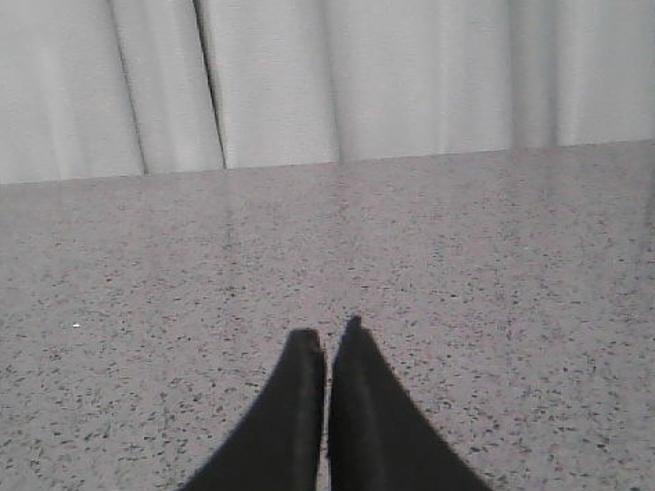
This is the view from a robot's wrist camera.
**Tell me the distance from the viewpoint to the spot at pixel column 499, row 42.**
Around 57.9 cm.

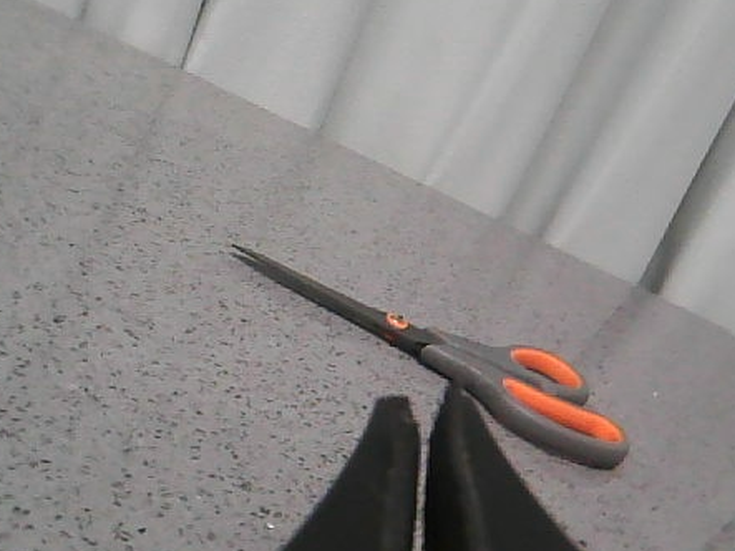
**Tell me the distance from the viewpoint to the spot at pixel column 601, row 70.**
Around 60.5 cm.

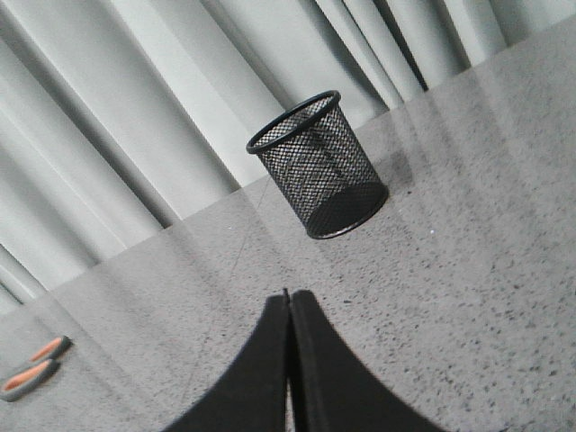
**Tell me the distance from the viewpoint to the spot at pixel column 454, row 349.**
Around 20.4 cm.

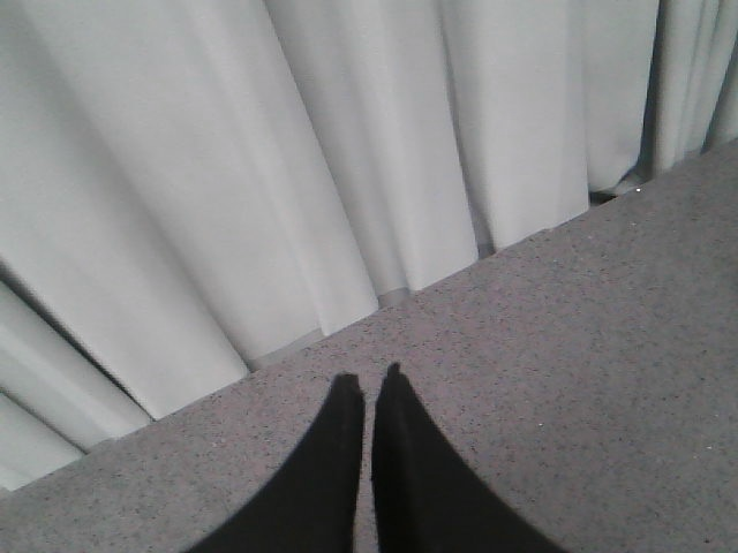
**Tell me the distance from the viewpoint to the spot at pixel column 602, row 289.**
Around 61.6 cm.

